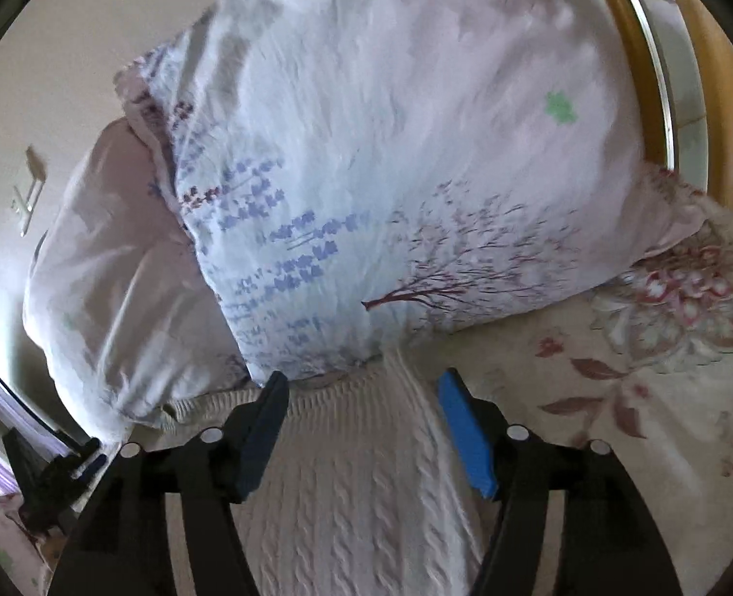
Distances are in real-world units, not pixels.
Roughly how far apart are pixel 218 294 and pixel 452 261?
18.9cm

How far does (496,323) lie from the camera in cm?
21.0

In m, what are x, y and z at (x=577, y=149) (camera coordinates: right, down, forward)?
(0.124, -0.087, 0.129)

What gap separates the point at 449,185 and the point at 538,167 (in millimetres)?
55

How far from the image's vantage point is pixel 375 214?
0.169m

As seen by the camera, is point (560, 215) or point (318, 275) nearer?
point (560, 215)

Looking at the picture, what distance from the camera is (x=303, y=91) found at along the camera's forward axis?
0.159 m

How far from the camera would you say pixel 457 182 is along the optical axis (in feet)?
0.498

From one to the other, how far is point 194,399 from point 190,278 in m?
0.139

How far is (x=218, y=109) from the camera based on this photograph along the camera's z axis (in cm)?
18.1

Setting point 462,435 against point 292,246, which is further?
point 292,246

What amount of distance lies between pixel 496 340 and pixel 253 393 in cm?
23.8

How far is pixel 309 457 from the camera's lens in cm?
19.8

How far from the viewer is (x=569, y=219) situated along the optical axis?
5.63 inches

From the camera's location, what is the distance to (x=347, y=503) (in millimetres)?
157

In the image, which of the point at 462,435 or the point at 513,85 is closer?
the point at 462,435

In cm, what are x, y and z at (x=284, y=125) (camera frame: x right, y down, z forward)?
(-5.4, -11.3, 17.0)
